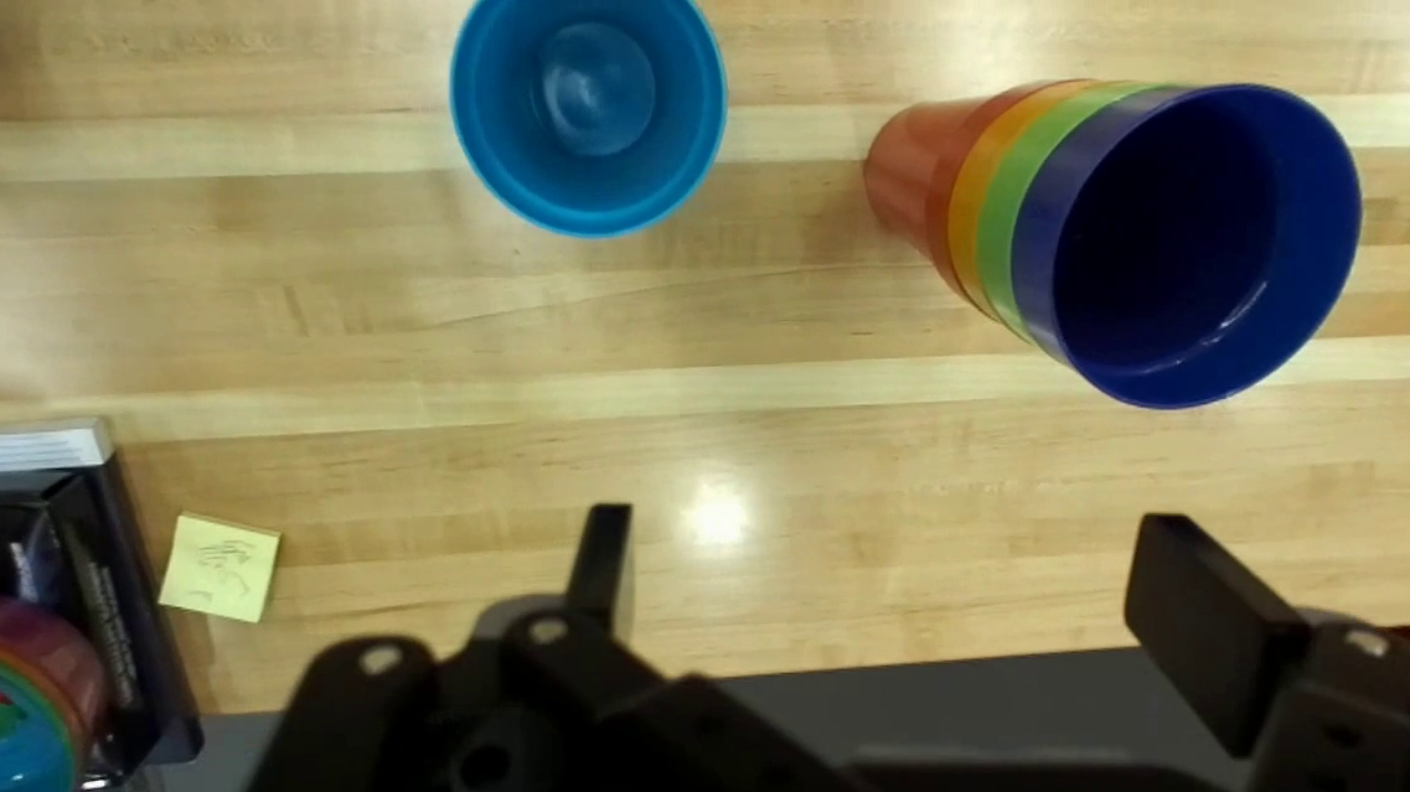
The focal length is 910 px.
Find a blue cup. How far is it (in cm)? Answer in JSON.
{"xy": [585, 76], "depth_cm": 42.3}
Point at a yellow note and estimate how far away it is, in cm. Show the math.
Location: (221, 555)
Edge pixels: (210, 612), (230, 524)
Span in the image = sqrt((230 - 210)**2 + (612 - 524)**2) = 90 px
Physical span ~ 5.1 cm
Distance from the camera = focal length * physical span / span in the image = 910 * 5.1 / 90 = 51.6 cm
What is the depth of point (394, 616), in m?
0.525
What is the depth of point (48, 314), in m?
0.441
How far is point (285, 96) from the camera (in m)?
0.416
